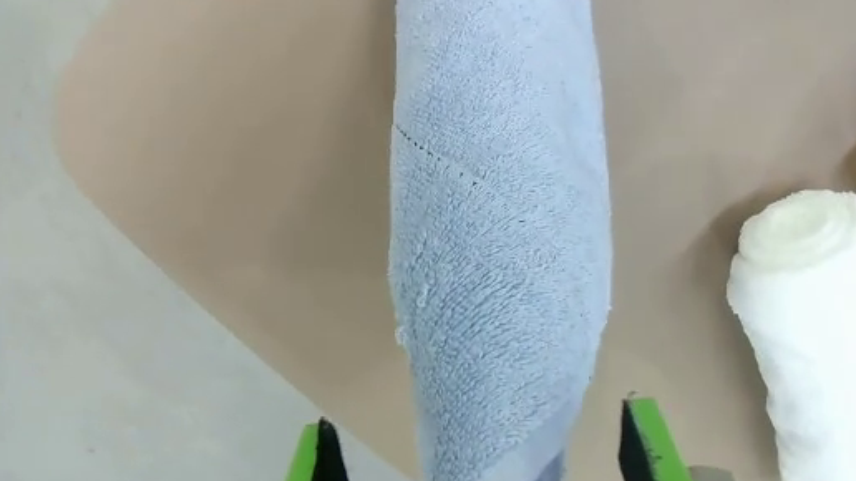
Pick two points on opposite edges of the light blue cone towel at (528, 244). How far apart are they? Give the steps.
True size ≈ 5.7 cm
Endpoints: (390, 244), (611, 244)
Apparent size = 611 - 390 = 221 px
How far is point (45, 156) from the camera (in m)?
1.154
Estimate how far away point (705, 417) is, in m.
0.326
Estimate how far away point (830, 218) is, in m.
0.224
